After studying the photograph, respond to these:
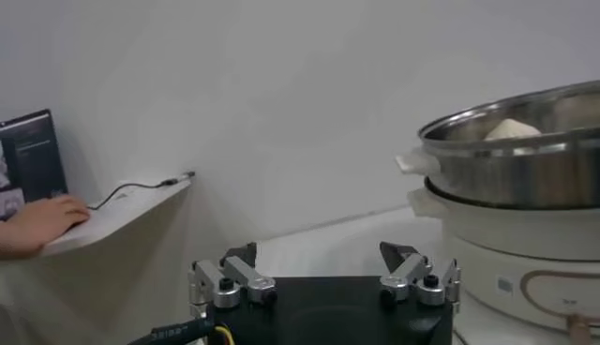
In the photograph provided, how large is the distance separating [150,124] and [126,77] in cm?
12.1

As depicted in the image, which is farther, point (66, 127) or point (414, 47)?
point (66, 127)

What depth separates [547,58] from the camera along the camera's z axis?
0.656m

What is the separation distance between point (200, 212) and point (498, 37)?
807 mm

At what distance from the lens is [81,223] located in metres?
0.557

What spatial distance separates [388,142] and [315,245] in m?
0.299

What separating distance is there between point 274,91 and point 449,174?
0.477 metres

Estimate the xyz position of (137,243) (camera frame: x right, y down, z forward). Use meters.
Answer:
(-0.446, 0.180, 0.843)

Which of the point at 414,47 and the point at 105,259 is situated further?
the point at 105,259

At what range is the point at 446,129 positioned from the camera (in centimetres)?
48.2

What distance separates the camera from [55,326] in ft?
3.041

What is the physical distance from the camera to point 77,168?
2.618ft

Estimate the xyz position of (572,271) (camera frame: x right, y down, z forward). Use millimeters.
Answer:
(256, 88, 288)

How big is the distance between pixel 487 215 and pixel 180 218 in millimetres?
717

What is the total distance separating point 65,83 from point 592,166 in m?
0.981

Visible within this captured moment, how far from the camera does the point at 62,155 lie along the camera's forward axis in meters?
0.789

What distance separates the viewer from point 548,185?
11.09 inches

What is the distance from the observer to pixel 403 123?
0.726 meters

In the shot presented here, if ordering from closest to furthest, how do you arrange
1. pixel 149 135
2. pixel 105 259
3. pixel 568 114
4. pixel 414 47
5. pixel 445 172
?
pixel 445 172
pixel 568 114
pixel 414 47
pixel 149 135
pixel 105 259

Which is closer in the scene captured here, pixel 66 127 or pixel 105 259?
pixel 66 127

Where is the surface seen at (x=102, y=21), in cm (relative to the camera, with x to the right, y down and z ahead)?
(-45.6, -36.1, 70.7)

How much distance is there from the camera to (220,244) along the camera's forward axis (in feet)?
2.726

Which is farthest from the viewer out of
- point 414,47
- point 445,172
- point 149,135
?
point 149,135
